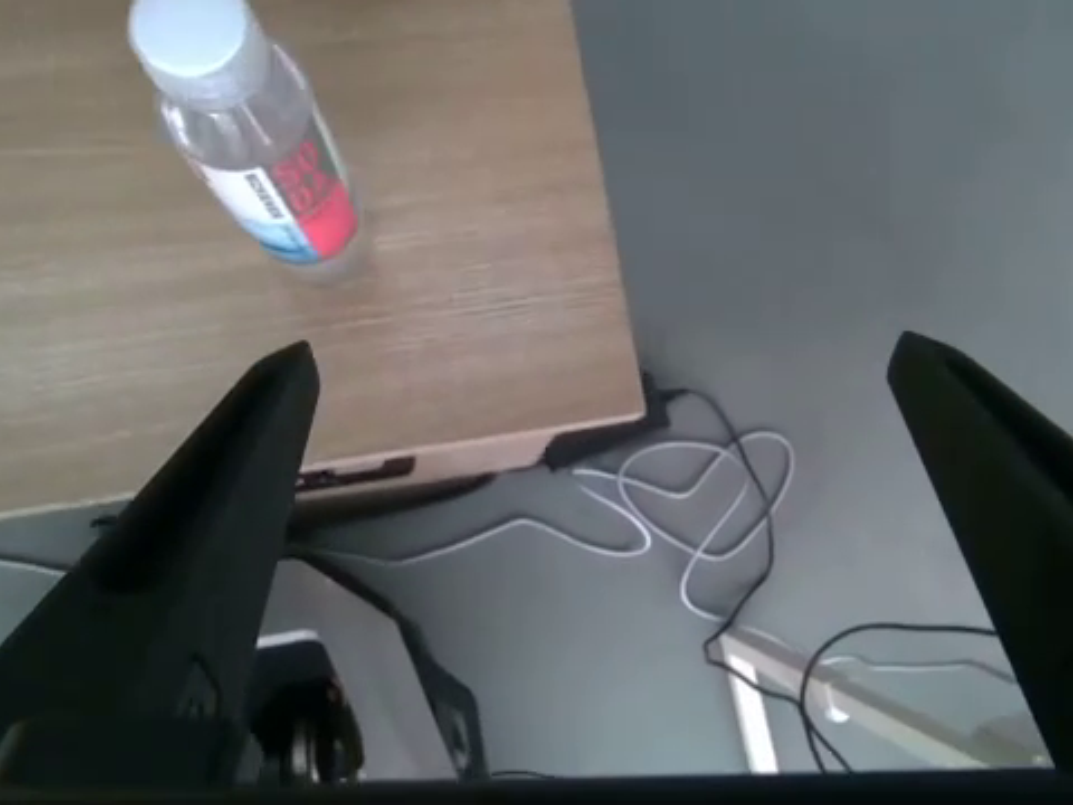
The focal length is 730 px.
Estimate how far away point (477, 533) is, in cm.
117.2
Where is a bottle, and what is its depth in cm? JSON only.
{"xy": [249, 135], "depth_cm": 26.3}
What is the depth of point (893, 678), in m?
1.195
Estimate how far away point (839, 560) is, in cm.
121.2
